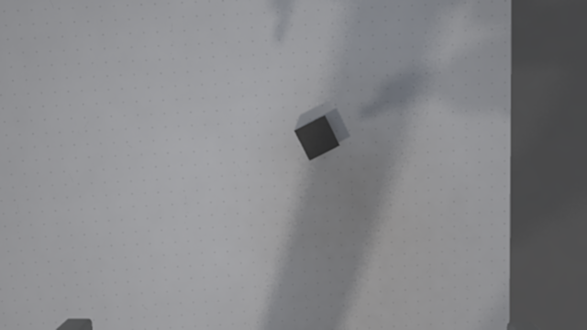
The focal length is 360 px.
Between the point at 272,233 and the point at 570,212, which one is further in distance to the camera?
the point at 570,212

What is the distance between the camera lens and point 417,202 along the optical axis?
1.193ft

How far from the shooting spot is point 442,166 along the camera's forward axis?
360mm

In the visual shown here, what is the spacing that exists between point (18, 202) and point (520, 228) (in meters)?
0.952

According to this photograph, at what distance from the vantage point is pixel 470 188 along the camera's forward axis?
1.191 feet

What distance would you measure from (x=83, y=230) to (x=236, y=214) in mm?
156

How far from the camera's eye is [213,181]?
1.175 feet

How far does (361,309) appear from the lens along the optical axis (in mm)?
373

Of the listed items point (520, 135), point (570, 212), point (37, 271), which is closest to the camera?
point (37, 271)

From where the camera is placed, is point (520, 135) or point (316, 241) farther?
point (520, 135)

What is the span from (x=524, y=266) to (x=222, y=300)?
0.778m

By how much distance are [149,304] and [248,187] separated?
0.527 feet

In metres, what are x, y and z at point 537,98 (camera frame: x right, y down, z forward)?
(0.521, -0.142, 0.761)

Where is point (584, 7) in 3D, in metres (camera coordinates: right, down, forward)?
(0.515, -0.278, 0.631)

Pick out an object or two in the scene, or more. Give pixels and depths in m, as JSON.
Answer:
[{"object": "block", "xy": [316, 137], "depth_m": 0.325}]

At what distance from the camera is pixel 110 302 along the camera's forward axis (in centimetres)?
36.8

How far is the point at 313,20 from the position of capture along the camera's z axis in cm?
34.5

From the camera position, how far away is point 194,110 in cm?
35.1
